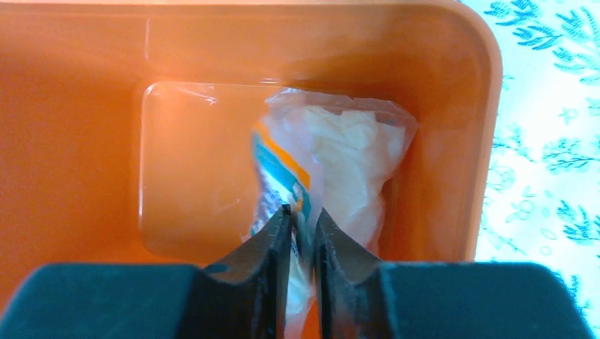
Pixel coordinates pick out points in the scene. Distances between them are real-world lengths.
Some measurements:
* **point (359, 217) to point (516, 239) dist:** 11.6 cm
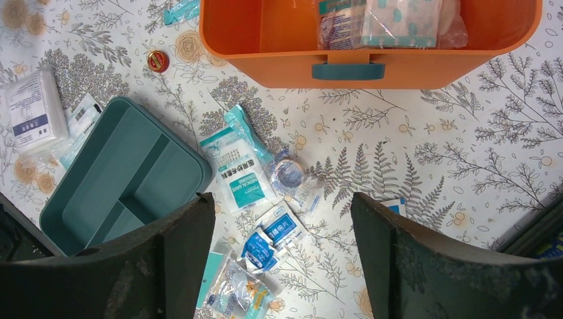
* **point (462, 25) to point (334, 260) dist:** 26.3 cm
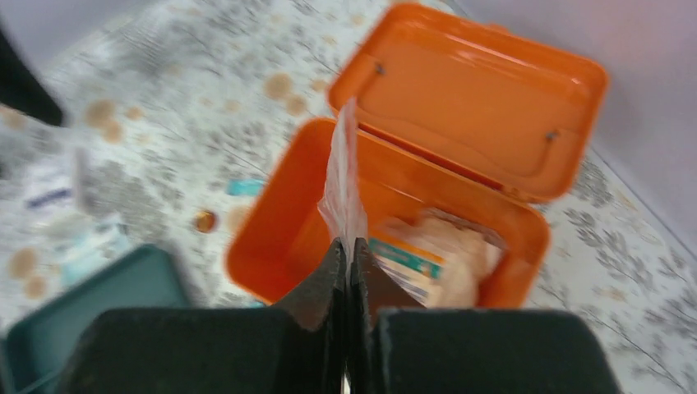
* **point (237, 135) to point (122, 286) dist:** 23.1 cm
